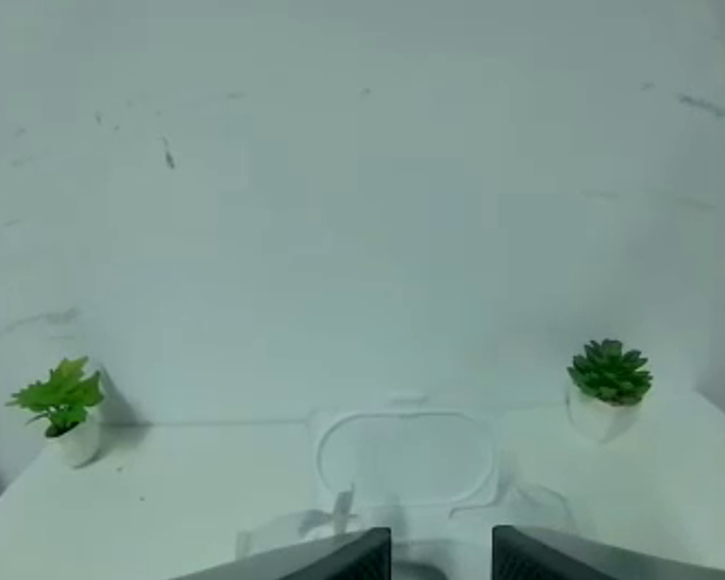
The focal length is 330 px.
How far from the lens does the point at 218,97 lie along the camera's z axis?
0.251 metres

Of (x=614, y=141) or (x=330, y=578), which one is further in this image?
(x=614, y=141)

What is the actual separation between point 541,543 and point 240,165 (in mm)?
294

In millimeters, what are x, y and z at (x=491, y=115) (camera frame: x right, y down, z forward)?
(89, -135, 232)

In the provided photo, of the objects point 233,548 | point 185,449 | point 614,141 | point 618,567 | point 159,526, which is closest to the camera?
point 618,567

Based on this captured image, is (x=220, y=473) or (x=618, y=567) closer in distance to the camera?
(x=618, y=567)

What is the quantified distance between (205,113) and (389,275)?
0.641 ft

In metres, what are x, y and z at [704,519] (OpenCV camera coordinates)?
(0.227, 0.145, 0.113)

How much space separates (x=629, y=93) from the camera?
0.210 metres

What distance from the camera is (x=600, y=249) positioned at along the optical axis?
24.1 cm

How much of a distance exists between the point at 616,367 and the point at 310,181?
0.275 metres

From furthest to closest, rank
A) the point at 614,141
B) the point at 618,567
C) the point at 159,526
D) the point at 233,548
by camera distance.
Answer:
1. the point at 614,141
2. the point at 159,526
3. the point at 233,548
4. the point at 618,567

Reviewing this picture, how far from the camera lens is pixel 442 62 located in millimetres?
228

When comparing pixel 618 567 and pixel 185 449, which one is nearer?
pixel 618 567

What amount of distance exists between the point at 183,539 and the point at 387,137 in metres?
0.323

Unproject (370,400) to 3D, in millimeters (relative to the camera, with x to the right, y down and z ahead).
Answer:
(5, 102, 295)

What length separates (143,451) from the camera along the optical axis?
0.945ft

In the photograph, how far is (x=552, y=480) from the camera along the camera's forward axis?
0.188 m

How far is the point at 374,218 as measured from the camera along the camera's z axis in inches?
10.22

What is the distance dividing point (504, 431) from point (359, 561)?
22.8cm

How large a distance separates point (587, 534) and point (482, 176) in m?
0.264

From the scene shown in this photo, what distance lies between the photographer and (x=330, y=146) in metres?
0.251

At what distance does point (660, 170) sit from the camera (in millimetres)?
218
